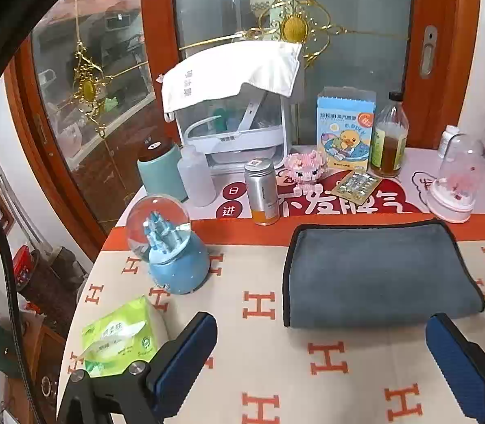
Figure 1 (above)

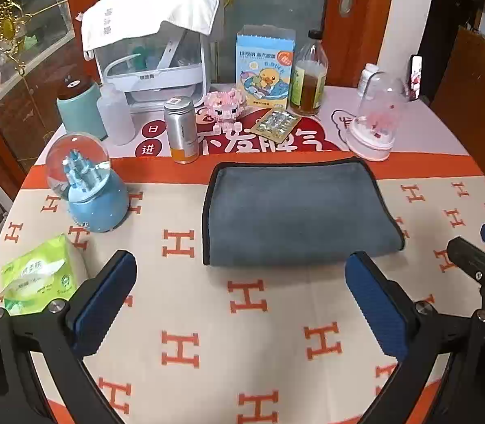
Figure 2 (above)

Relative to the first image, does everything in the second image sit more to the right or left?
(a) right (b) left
b
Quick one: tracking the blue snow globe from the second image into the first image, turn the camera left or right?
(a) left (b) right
b
